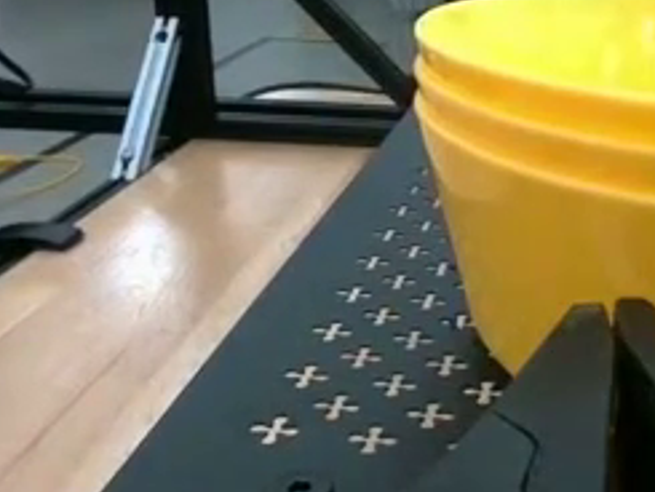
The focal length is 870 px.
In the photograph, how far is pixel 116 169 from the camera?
710 mm

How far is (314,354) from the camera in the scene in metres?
0.169

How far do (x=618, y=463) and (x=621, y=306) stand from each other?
19 mm

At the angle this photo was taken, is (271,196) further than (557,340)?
Yes

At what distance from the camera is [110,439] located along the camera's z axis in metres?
0.403

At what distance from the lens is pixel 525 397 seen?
75 millimetres

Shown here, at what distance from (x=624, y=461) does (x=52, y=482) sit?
1.086 ft

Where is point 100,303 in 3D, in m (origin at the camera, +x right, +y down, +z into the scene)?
(-0.121, 0.031, 0.520)

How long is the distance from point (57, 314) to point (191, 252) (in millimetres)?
95

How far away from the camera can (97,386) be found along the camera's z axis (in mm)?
443

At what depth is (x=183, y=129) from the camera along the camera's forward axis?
30.89 inches

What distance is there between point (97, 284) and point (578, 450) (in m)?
0.498

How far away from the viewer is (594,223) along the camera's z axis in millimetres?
110

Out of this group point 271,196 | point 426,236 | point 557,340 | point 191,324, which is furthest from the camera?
point 271,196

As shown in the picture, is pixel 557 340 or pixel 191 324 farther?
pixel 191 324

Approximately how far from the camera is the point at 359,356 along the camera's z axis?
0.168m

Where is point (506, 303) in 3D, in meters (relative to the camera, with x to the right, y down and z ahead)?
(0.028, 0.009, 0.134)

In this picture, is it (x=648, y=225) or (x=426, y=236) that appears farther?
(x=426, y=236)

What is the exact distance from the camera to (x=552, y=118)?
109 mm

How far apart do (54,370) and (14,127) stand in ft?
1.443

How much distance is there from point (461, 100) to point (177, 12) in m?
0.662

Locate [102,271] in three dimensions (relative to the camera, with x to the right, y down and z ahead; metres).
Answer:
(-0.128, 0.014, 0.555)

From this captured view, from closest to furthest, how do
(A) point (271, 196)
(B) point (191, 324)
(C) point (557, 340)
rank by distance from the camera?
(C) point (557, 340), (B) point (191, 324), (A) point (271, 196)
